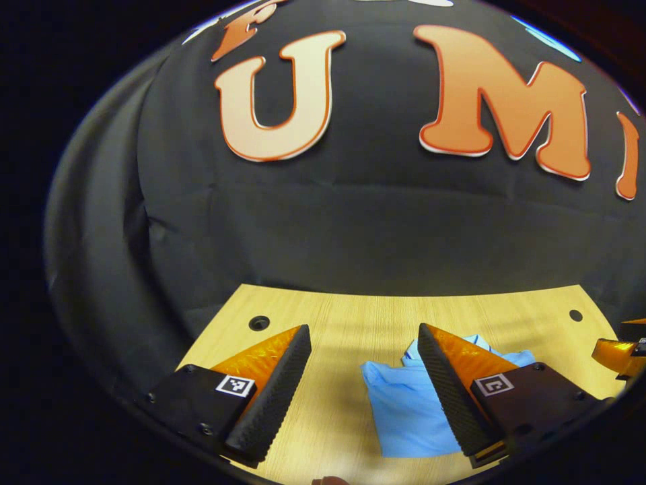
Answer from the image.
distance from camera to the surface at (180, 225)	0.531 m
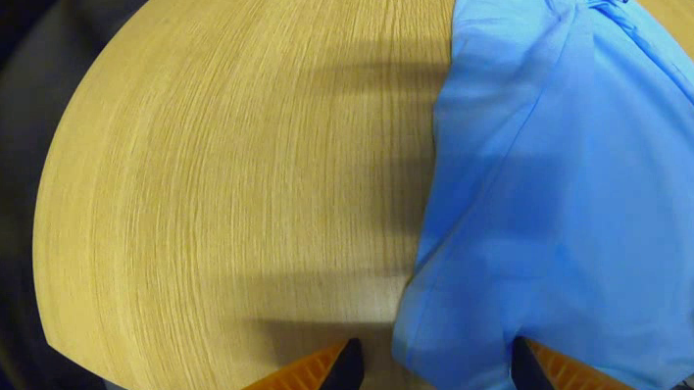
distance from camera to the surface at (552, 112)	0.145 m
